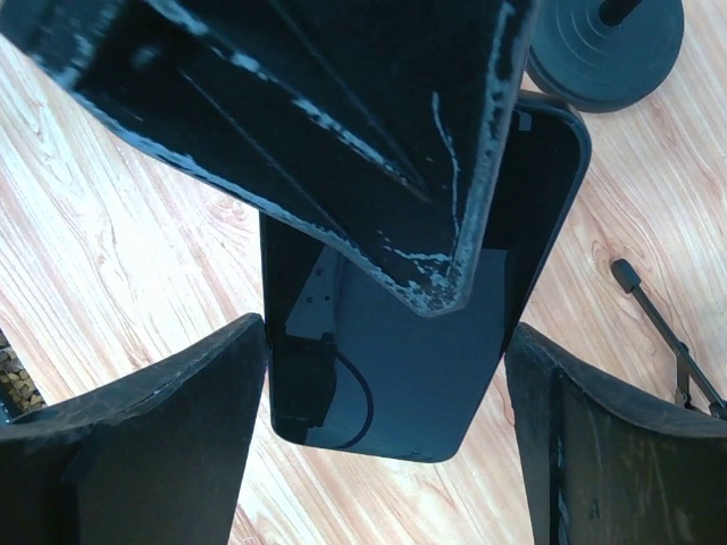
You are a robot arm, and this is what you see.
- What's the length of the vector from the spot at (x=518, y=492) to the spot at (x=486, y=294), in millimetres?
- ~249 millimeters
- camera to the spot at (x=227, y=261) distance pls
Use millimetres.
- ~320 millimeters
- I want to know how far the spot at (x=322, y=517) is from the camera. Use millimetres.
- ~321 millimeters
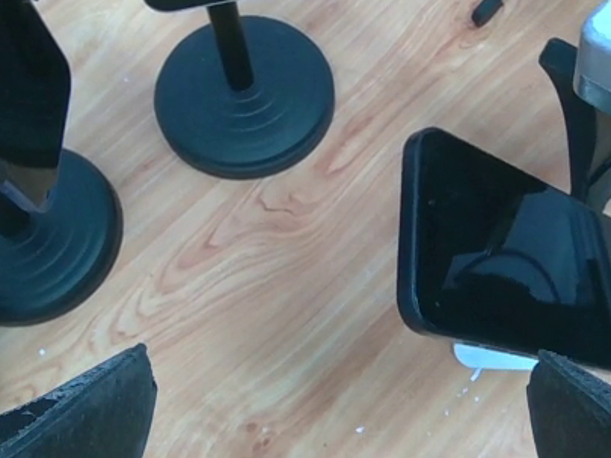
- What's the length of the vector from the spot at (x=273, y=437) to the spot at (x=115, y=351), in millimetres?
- ~103 millimeters
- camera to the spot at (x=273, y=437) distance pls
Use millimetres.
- ~343 millimeters
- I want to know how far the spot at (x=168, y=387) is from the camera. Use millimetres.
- ~359 millimeters
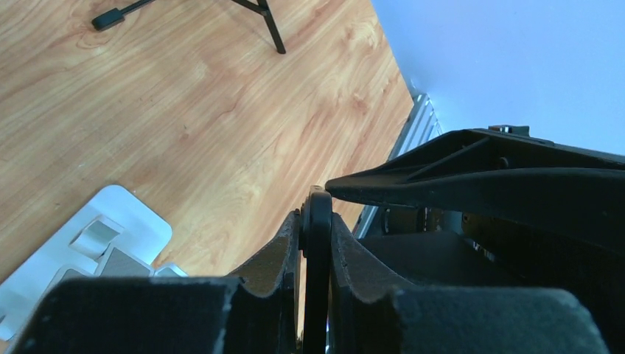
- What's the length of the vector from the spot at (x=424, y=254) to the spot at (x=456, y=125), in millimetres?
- ~640 millimeters
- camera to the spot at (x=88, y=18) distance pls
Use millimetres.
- ~235 millimeters
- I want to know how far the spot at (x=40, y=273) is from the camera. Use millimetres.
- ~209 millimeters
